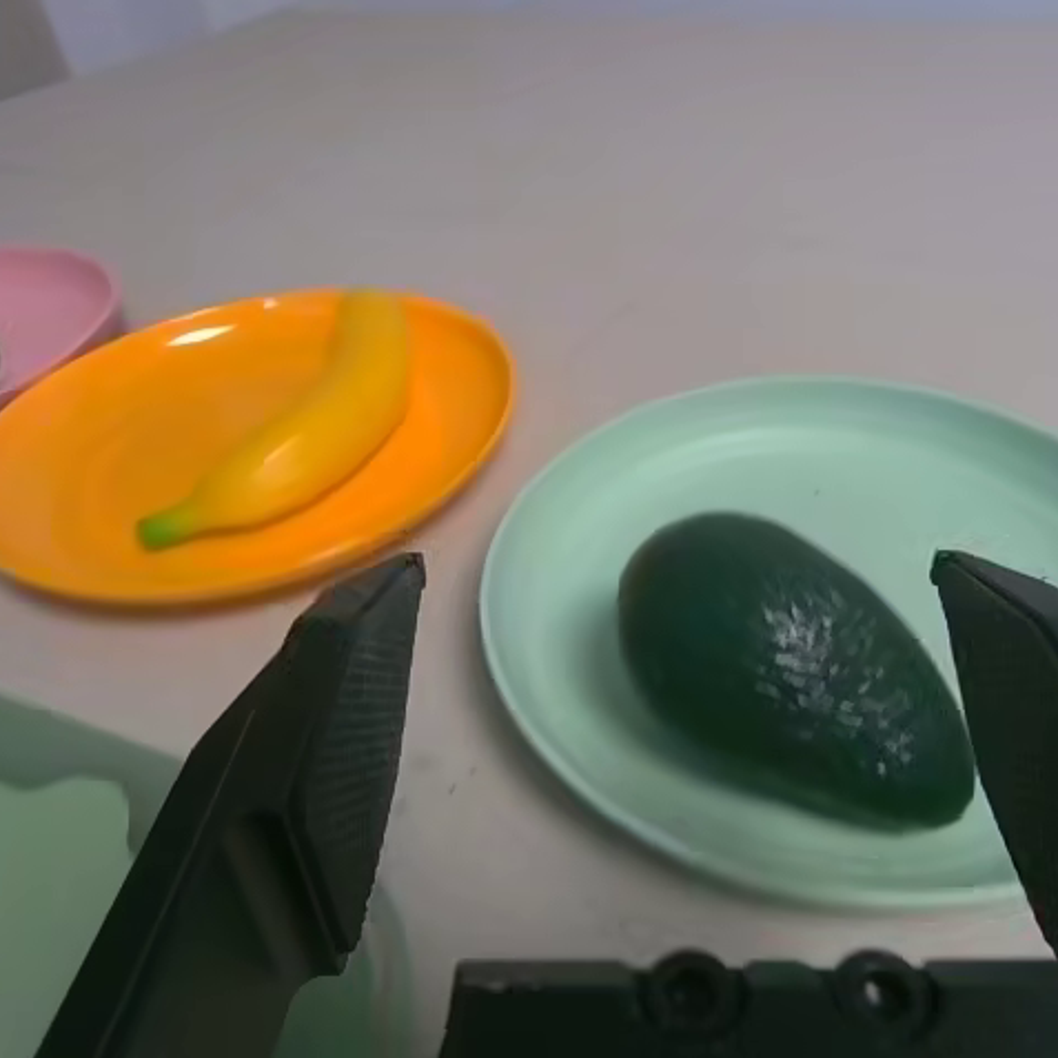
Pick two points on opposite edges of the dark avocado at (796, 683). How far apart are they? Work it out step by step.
True size ≈ 8.2 cm
Endpoints: (642, 544), (950, 822)
Size in pixels = √((950 - 642)² + (822 - 544)²) = 415 px
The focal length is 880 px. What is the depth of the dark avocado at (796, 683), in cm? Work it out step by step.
Distance = focal length × true size / size in pixels = 880 × 8.2 / 415 = 17.4 cm
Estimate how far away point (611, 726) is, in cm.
20.7
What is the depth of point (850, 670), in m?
0.174
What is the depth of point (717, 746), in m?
0.181
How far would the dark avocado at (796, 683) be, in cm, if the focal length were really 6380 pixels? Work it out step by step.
Distance = focal length × true size / size in pixels = 6380 × 8.2 / 415 = 126.1 cm
